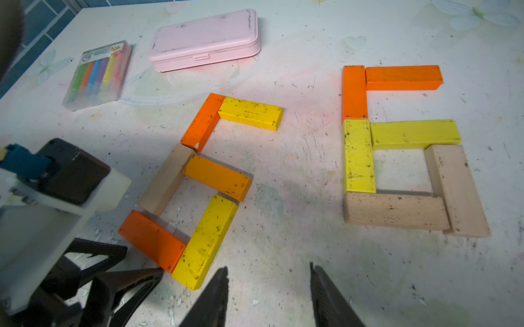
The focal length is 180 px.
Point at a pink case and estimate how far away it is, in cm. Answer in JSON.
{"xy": [204, 36], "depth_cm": 31.9}
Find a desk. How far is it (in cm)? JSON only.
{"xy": [283, 226], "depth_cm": 20.8}
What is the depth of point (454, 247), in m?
0.176
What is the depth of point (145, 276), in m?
0.169
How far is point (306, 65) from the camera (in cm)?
29.9
